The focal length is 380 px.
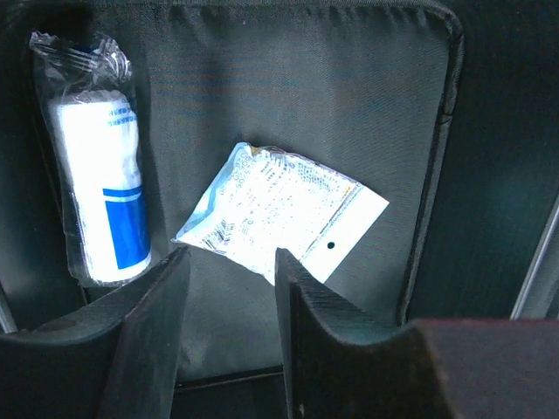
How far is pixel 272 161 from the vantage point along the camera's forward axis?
0.638 feet

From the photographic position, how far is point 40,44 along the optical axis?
0.14 metres

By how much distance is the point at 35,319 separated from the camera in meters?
0.14

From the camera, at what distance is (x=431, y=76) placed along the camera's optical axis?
0.676 ft

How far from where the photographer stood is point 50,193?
0.15m

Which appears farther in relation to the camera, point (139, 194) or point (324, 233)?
point (324, 233)

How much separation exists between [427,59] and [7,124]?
0.640 feet

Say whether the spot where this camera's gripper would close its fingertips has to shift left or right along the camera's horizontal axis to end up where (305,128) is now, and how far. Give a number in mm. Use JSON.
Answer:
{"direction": "right", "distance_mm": 32}

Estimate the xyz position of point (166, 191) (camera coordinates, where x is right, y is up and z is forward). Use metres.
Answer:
(-0.060, 0.009, 0.193)

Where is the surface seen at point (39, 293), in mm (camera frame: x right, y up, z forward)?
(-95, -33, 140)

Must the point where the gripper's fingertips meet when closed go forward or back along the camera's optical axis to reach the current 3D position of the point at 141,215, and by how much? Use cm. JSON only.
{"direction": "forward", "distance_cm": 2.3}

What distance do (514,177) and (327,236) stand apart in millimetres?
94

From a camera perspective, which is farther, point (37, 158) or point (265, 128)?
point (265, 128)

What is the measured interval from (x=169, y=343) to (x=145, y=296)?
22 millimetres

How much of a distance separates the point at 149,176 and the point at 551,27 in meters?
0.18

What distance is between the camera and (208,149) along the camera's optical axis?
0.623ft

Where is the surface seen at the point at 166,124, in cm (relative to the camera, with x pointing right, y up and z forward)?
(-5.5, 4.1, 17.8)

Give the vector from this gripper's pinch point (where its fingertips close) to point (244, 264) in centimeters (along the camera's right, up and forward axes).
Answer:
(-0.1, -1.2, 6.4)

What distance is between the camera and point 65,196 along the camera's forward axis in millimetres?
152

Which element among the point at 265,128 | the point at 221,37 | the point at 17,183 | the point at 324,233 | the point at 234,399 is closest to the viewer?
the point at 17,183

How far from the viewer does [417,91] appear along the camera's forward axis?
208 millimetres

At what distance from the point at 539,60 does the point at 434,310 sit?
154 millimetres

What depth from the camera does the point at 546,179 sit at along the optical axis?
6.56 inches

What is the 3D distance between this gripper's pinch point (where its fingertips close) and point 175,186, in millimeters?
66

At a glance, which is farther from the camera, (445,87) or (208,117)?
(445,87)

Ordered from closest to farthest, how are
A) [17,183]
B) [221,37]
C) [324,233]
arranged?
[17,183]
[221,37]
[324,233]
